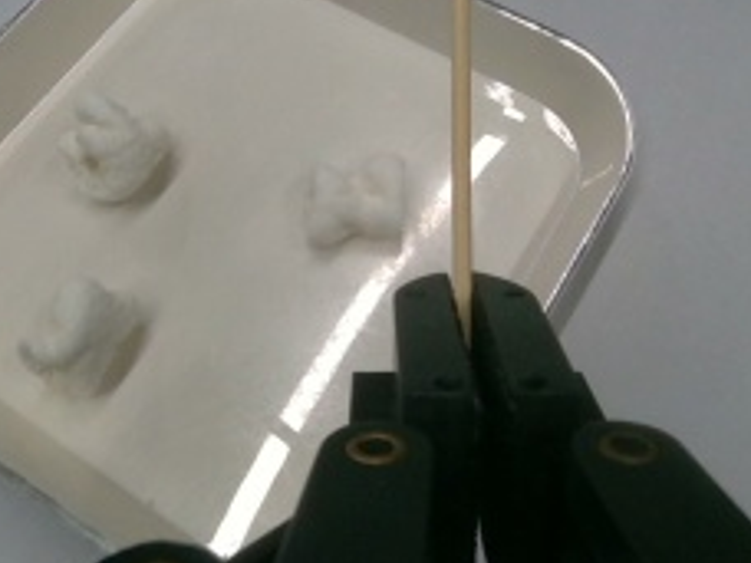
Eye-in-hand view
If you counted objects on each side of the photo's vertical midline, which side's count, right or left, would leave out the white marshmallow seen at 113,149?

Right

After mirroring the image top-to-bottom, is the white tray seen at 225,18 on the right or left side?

Left

